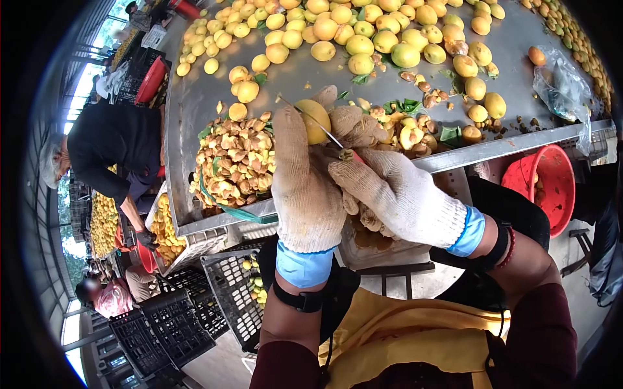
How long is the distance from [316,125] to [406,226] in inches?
4.53

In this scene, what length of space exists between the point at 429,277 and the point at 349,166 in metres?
0.759

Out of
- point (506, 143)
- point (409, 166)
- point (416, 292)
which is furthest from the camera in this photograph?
point (416, 292)

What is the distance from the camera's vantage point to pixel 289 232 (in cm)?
18.5

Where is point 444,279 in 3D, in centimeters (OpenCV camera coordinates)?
(47.9, 33.5, 68.4)

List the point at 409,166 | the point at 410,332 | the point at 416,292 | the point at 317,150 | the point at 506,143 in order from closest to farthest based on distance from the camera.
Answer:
1. the point at 409,166
2. the point at 317,150
3. the point at 506,143
4. the point at 410,332
5. the point at 416,292

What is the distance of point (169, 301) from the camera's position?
2.022ft

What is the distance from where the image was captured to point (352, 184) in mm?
166

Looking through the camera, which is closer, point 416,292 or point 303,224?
point 303,224

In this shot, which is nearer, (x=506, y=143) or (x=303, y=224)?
(x=303, y=224)

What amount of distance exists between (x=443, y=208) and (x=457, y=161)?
0.133 m

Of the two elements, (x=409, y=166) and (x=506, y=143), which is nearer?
(x=409, y=166)

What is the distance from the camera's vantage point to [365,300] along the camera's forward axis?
0.367 metres

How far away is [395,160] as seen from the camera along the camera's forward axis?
17.1cm

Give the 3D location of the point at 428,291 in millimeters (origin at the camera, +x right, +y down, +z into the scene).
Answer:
(420, 394, 709)

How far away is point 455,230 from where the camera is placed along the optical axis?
0.156 metres

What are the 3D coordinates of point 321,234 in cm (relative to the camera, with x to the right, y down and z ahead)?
(-0.7, 3.4, 18.9)

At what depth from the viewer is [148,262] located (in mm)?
962

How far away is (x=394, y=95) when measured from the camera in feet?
1.043

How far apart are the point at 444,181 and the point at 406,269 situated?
356 mm

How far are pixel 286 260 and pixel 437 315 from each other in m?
0.284

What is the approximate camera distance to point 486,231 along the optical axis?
152 mm

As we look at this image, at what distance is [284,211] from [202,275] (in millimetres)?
1310
